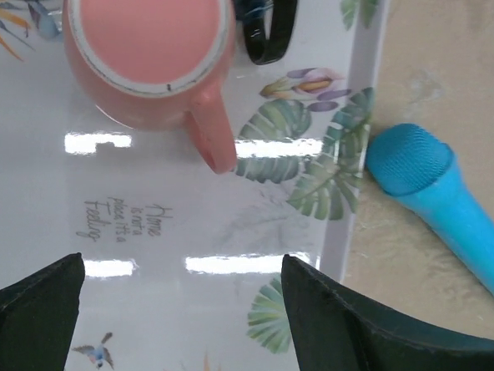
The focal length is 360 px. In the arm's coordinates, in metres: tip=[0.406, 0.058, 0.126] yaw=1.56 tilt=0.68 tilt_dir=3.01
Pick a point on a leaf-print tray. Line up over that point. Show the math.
Leaf-print tray: at (5, 180)
Where the gripper would land: (174, 214)
Gap right in the image ≈ -0.108 m
Gap up in the image ≈ 0.025 m
Image right, in the arm's axes = (cos(yaw), sin(yaw)) = (cos(1.56), sin(1.56)) = (0.011, 1.000)
Image up, in the arm's axes = (-sin(yaw), cos(yaw)) = (-1.000, 0.011)
Move = gap right × image right + gap up × image up = -0.108 × (0.011, 1.000) + 0.025 × (-1.000, 0.011) = (-0.026, -0.108) m
Goal = tip + move = (0.406, 0.058) + (-0.026, -0.108) = (0.380, -0.050) m
Distance to move = √((-0.026)² + (-0.108)²) = 0.111 m
Lined up already (within 0.02 m)? 0.111 ≥ 0.02, so no
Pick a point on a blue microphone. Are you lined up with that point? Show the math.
Blue microphone: at (410, 162)
Where the gripper would land: (174, 214)
Gap right in the image ≈ 0.147 m
Gap up in the image ≈ 0.039 m
Image right, in the arm's axes = (cos(yaw), sin(yaw)) = (cos(1.56), sin(1.56)) = (0.011, 1.000)
Image up, in the arm's axes = (-sin(yaw), cos(yaw)) = (-1.000, 0.011)
Move = gap right × image right + gap up × image up = 0.147 × (0.011, 1.000) + 0.039 × (-1.000, 0.011) = (-0.037, 0.147) m
Goal = tip + move = (0.406, 0.058) + (-0.037, 0.147) = (0.369, 0.205) m
Distance to move = √((-0.037)² + 0.147²) = 0.152 m
Lined up (within 0.02 m)? 0.152 ≥ 0.02, so no
